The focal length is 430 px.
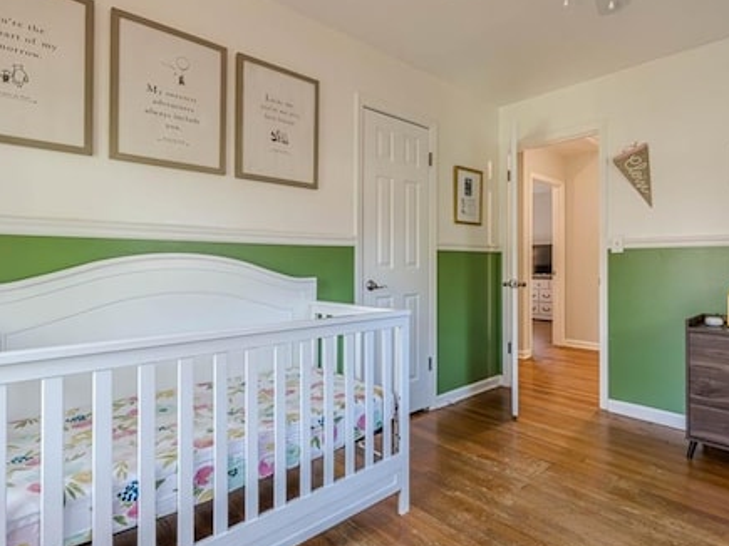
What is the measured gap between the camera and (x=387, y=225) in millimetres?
2815

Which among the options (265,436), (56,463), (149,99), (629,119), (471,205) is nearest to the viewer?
(56,463)

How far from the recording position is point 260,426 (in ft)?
5.18

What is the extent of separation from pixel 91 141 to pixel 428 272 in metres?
2.03

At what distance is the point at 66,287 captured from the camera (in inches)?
68.3

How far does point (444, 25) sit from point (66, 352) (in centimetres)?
230

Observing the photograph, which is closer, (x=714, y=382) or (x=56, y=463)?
(x=56, y=463)

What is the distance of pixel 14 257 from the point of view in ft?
5.48

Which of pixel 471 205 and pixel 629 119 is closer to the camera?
pixel 629 119

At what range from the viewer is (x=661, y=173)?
258cm

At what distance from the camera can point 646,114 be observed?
2639 mm

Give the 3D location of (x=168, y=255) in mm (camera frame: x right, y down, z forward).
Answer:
(-816, -82, 1960)

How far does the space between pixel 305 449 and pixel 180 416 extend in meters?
0.47

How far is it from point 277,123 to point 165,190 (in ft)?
2.16

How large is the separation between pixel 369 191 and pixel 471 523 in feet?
6.02

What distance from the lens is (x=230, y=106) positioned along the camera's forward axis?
2.12 metres

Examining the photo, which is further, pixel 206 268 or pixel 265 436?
pixel 206 268

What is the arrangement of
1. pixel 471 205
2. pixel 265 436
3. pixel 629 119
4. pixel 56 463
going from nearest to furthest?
pixel 56 463 → pixel 265 436 → pixel 629 119 → pixel 471 205

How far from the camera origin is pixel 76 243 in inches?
70.0

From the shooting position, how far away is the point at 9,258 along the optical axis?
5.45ft

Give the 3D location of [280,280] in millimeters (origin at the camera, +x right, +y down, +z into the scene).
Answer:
(-406, 31, 2274)

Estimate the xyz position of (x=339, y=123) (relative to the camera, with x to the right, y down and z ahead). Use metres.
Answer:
(-0.13, -0.88, 2.54)

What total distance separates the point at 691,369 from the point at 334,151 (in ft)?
7.51
